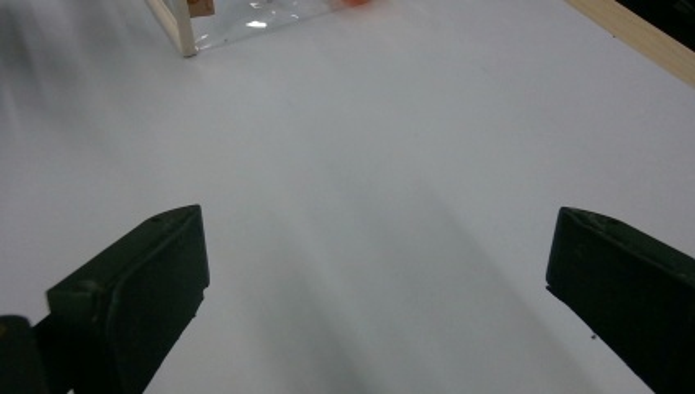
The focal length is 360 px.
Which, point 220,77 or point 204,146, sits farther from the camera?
point 220,77

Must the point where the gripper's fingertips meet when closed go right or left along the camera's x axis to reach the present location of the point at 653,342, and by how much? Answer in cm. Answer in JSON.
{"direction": "right", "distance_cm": 4.7}

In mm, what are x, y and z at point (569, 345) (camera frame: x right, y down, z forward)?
(117, 78, 185)

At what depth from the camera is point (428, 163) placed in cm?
23.6

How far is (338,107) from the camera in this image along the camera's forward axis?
0.832 feet

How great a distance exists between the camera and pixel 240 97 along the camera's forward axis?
251 millimetres

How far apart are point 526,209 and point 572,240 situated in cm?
15.7

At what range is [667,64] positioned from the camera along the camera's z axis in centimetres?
34.2

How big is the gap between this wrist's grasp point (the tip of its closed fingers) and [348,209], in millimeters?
102

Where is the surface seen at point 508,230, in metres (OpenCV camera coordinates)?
(0.098, 0.021, 0.216)

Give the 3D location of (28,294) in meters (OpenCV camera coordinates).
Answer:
(-0.158, 0.049, 0.176)

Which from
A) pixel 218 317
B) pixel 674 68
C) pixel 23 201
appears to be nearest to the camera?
pixel 218 317

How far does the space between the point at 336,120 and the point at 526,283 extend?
15.6 centimetres

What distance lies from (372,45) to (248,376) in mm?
251

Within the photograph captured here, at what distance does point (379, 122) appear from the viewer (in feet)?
0.820

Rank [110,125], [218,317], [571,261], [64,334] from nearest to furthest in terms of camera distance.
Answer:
[64,334] → [571,261] → [218,317] → [110,125]

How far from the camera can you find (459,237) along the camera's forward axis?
0.693 ft

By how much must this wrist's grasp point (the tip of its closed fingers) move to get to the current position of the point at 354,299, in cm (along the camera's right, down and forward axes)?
(-0.5, 4.8, 7.6)

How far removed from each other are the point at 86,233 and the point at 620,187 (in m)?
0.332

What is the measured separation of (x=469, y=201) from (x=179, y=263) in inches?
7.40

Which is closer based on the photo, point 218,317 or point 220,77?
point 218,317

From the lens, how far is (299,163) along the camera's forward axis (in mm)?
227

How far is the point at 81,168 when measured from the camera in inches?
8.38

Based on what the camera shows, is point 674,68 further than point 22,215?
Yes

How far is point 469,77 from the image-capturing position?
0.919 ft

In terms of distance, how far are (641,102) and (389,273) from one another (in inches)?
10.12

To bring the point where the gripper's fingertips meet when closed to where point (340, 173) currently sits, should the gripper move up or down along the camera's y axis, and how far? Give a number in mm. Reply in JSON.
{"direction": "up", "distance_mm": 21}
